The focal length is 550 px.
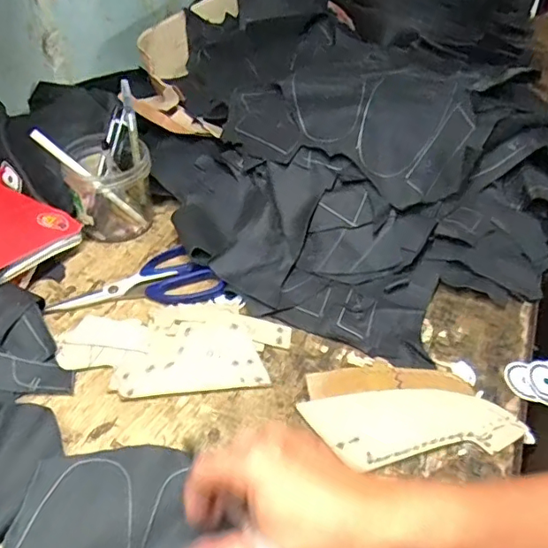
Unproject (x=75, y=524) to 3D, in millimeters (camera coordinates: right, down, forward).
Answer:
(-136, 172, 380)

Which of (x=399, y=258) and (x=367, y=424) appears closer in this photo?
(x=367, y=424)

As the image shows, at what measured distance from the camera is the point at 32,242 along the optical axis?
554 millimetres

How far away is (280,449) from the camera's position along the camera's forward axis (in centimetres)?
30.9

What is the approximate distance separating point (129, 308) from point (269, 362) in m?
0.150

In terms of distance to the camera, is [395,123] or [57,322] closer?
[57,322]

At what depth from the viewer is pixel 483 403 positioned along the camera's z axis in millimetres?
465

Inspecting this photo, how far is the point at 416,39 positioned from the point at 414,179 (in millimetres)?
221

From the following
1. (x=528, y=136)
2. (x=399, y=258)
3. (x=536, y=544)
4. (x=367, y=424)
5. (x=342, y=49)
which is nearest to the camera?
(x=536, y=544)

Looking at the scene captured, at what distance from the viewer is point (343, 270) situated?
22.39 inches

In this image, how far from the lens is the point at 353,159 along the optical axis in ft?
1.939

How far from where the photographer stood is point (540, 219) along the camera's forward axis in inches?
24.97

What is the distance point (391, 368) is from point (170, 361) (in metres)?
0.198

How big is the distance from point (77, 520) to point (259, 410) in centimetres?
15.7

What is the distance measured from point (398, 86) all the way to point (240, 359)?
0.365 metres

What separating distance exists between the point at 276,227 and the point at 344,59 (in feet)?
0.925

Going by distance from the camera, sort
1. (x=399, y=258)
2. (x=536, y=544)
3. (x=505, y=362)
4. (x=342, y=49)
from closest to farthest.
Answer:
(x=536, y=544) → (x=505, y=362) → (x=399, y=258) → (x=342, y=49)

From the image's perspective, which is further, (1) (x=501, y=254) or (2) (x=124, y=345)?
(1) (x=501, y=254)

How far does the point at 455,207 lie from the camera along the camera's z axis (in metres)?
0.602

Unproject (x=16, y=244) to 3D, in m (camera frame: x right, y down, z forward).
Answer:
(-0.255, -0.029, 0.548)

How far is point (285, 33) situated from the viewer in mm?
789

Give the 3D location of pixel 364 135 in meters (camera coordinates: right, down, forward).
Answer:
(0.096, -0.147, 0.590)

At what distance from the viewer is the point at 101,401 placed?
18.33 inches
